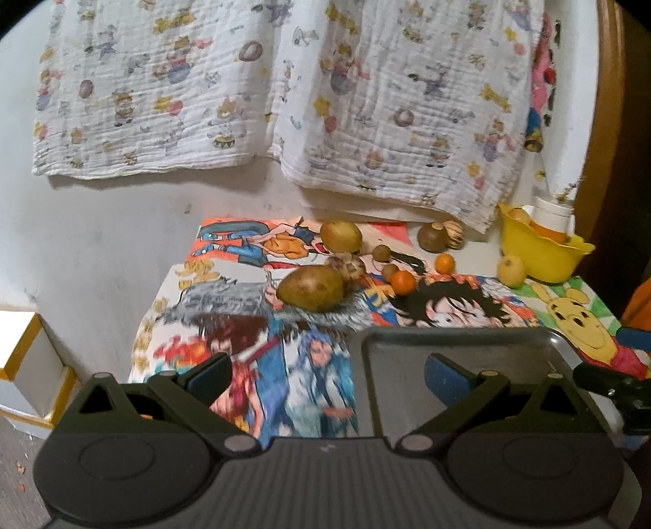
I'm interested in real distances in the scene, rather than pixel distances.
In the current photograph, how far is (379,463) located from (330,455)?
0.010m

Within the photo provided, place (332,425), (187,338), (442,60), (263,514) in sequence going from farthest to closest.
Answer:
(442,60), (187,338), (332,425), (263,514)

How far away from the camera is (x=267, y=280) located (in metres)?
0.382

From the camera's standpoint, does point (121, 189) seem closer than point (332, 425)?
No

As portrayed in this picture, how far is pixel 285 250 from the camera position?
0.455m

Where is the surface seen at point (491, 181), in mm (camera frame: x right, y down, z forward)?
(312, -192, 495)

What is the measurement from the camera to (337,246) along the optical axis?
0.452 m

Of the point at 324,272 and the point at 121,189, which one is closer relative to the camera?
the point at 324,272

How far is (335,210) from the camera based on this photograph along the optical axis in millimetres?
511

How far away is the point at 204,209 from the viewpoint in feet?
1.626

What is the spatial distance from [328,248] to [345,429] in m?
0.297

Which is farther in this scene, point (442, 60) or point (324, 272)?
point (442, 60)

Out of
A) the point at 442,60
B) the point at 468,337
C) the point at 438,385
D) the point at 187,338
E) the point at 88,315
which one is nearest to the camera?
the point at 438,385

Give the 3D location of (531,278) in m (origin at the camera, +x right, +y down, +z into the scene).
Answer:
(0.391, -0.006, 0.489)

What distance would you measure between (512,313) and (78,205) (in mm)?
799

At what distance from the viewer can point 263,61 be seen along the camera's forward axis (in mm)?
355

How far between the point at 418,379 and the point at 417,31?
509 mm

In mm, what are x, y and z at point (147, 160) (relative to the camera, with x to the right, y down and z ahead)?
(-309, -205, 414)

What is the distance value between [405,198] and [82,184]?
62.0 centimetres

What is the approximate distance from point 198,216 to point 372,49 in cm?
41.3

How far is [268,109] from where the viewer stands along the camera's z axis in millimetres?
409

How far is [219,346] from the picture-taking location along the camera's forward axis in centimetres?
26.2

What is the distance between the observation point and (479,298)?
40.6 centimetres
